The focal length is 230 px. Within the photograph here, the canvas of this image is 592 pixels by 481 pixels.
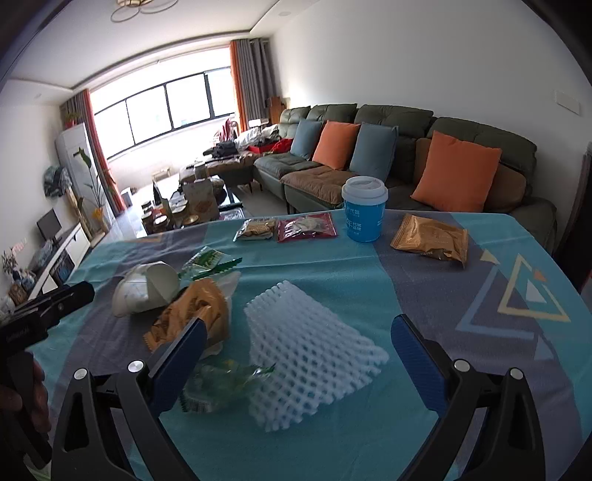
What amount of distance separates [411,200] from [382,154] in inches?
14.57

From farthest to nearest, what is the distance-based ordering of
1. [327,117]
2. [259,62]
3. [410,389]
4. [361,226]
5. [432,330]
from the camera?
[259,62] → [327,117] → [361,226] → [432,330] → [410,389]

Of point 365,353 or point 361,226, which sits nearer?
point 365,353

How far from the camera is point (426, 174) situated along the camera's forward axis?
3.360 feet

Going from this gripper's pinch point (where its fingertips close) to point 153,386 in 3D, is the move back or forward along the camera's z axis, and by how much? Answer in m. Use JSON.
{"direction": "back", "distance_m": 0.074}

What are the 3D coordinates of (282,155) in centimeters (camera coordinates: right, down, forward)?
(-16.0, -103.1, 216.7)

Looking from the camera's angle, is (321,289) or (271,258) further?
(271,258)

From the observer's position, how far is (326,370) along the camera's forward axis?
156 millimetres

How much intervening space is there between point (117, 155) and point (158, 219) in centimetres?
442.9

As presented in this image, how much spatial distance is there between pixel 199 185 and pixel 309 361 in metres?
1.124

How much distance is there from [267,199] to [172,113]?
150.84 inches

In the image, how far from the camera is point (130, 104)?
9.940 ft

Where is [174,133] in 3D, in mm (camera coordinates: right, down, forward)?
(-2718, -2706, 3911)

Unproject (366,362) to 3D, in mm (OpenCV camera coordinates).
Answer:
(53, 82, 157)

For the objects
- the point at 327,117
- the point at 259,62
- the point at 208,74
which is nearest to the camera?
the point at 327,117

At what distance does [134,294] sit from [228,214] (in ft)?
3.223

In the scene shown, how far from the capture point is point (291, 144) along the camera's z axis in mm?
2326

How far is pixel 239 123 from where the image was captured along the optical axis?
3.212 metres

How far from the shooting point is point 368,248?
0.938 ft

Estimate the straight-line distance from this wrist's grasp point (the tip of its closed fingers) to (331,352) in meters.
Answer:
0.059

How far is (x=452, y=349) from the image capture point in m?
0.156

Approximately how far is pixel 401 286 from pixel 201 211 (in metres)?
1.087

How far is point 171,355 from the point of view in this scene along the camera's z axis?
0.071m

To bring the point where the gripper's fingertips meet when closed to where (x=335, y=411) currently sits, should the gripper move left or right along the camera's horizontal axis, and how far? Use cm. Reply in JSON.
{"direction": "right", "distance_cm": 2.6}

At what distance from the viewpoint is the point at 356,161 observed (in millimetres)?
1473

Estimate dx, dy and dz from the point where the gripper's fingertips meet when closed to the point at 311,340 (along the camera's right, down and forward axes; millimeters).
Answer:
(10, 31, 43)

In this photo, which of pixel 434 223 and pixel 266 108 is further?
pixel 266 108
